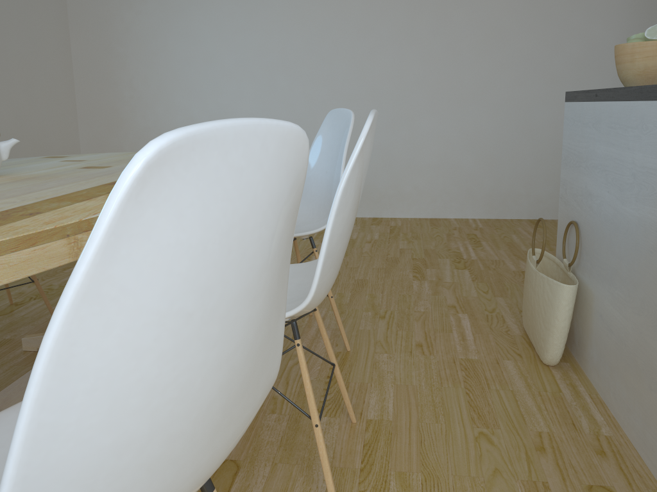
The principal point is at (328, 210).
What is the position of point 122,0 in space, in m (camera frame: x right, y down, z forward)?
(-1.67, -1.70, 4.61)

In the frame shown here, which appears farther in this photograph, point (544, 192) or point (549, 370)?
point (544, 192)

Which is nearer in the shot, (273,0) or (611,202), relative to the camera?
(611,202)

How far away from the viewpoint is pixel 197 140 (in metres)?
0.45

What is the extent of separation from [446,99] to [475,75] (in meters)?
0.28

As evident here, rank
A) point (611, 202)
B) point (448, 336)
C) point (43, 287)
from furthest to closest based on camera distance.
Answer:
point (43, 287), point (448, 336), point (611, 202)

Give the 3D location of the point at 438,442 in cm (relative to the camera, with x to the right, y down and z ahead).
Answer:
(30, 64, 155)

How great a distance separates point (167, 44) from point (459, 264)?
298cm

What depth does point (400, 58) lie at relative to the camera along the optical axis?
14.5 ft

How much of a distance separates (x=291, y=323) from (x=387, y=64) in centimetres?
348

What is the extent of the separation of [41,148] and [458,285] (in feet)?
11.0

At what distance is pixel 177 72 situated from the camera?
183 inches

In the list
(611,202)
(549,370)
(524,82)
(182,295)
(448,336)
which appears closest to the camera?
(182,295)

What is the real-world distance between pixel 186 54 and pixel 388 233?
221cm

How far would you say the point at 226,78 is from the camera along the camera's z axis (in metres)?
4.61

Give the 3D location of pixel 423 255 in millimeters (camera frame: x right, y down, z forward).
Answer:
(581, 279, 3461)

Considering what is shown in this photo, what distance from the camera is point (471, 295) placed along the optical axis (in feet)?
8.96

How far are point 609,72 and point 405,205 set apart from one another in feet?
5.96

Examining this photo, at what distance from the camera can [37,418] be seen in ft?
1.40

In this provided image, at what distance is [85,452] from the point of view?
47 centimetres

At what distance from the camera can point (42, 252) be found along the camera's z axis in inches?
35.1

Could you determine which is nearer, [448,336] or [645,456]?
[645,456]

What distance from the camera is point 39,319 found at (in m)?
2.50
